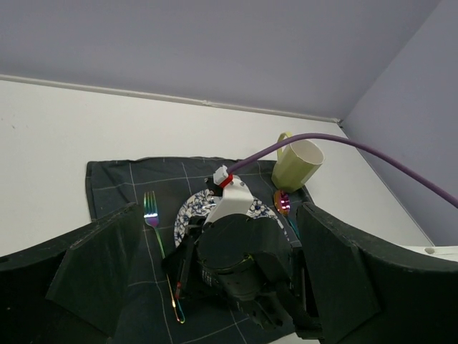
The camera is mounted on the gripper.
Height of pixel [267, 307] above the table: 17.1 centimeters
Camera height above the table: 40.7 centimeters
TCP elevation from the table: 29.5 centimeters
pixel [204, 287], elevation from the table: 8.4 centimeters
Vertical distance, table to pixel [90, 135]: 0.0 centimeters
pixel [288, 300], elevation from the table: 19.7 centimeters
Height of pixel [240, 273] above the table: 21.1 centimeters
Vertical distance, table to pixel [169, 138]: 0.0 centimeters
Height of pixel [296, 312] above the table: 19.1 centimeters
